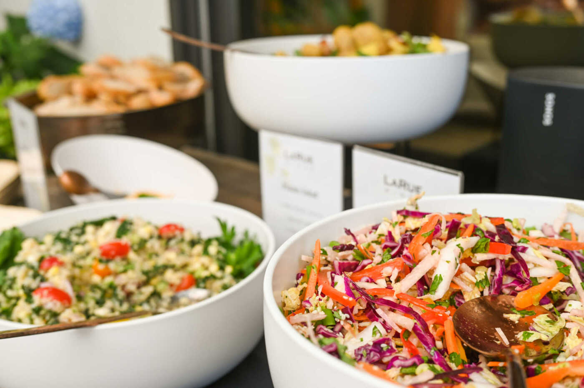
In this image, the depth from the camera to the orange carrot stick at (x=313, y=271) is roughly 73.4 centimetres.
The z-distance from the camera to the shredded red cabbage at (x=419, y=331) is 68.7 centimetres.
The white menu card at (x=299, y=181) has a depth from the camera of 98.8 centimetres.
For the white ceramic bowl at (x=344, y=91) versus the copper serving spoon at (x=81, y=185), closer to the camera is the white ceramic bowl.
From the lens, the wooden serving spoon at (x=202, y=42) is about 113.6 centimetres away.
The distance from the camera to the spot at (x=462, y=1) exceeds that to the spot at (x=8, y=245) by 55.9 centimetres.
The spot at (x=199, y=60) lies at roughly 153.6 centimetres from the camera.
